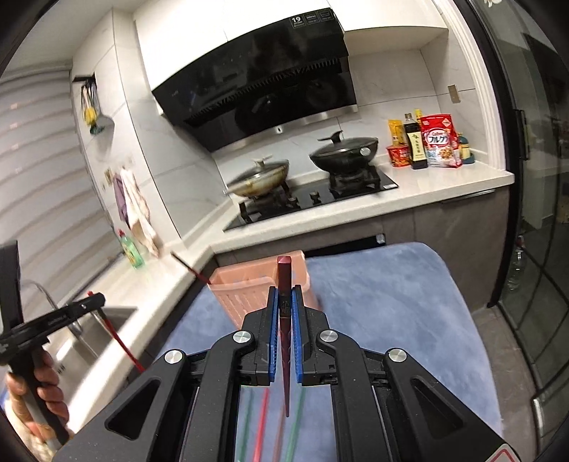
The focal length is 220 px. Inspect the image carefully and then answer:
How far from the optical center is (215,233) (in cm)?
99.9

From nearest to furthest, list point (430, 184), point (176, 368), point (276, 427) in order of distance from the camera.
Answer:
point (176, 368)
point (276, 427)
point (430, 184)

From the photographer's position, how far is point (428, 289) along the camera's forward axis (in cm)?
37.6

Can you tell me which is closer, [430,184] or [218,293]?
[218,293]

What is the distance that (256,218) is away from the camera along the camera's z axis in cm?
97.0

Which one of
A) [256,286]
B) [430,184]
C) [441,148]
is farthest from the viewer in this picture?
[441,148]

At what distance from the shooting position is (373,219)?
73.2 centimetres

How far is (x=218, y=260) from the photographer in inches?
36.24

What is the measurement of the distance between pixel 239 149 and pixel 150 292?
3.154ft

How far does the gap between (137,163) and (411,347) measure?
1111 millimetres

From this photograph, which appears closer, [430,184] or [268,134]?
[430,184]

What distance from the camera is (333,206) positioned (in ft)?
2.619

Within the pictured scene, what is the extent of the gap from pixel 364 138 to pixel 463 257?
678 mm

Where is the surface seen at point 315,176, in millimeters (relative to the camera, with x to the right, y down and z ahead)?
(178, -315, 1250)

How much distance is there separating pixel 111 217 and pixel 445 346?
1.433m

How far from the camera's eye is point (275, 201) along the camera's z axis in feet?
3.491

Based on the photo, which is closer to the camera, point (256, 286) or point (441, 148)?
point (256, 286)

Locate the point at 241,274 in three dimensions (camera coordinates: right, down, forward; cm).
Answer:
(-8.8, 9.0, 44.3)

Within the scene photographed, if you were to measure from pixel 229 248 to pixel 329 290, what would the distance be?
1.658 feet

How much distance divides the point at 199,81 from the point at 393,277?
105.8 centimetres

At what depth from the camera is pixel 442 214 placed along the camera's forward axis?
0.666m

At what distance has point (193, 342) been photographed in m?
0.462

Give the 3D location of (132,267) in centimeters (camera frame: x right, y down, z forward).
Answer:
(-85.4, 19.8, 102.3)
